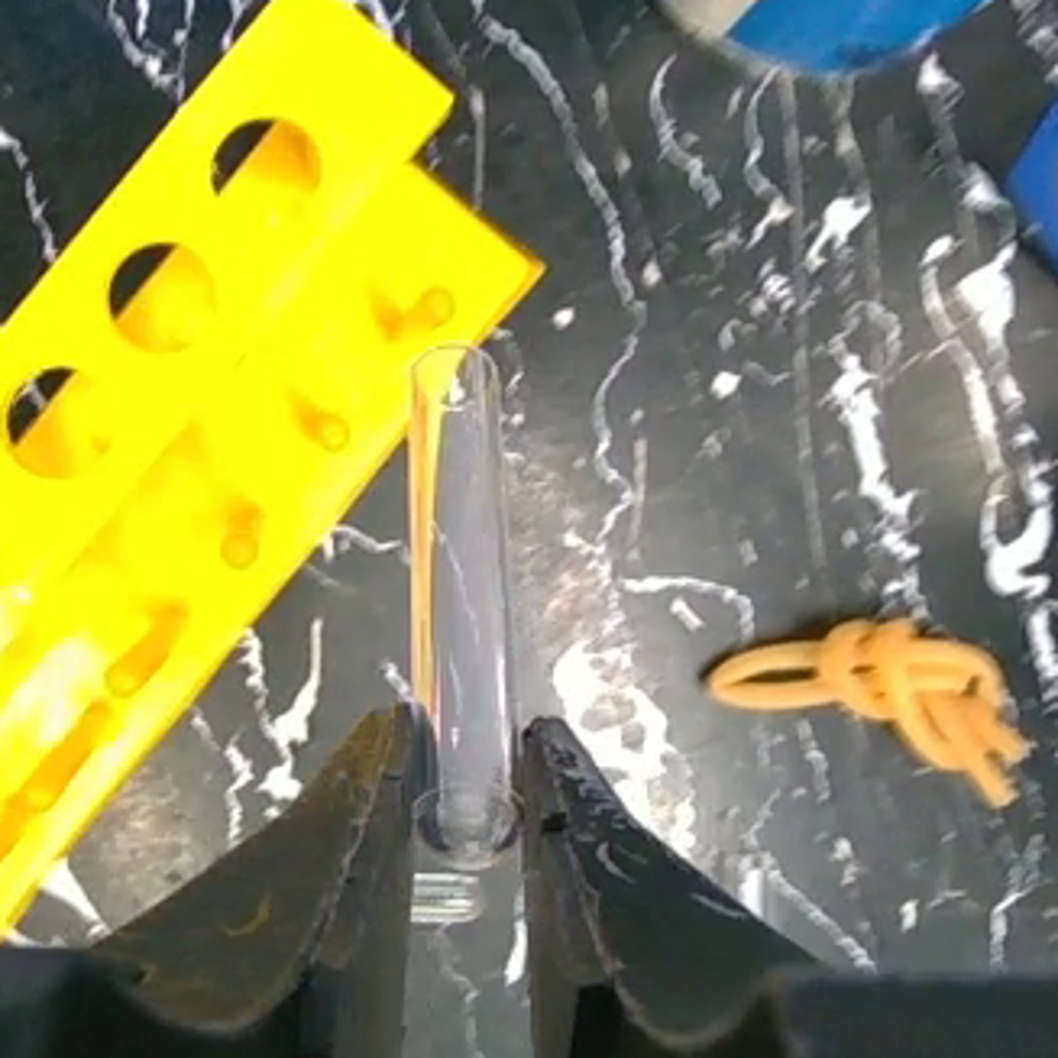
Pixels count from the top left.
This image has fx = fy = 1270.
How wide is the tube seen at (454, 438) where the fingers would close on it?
1.2 centimetres
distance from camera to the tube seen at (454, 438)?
16.6 centimetres
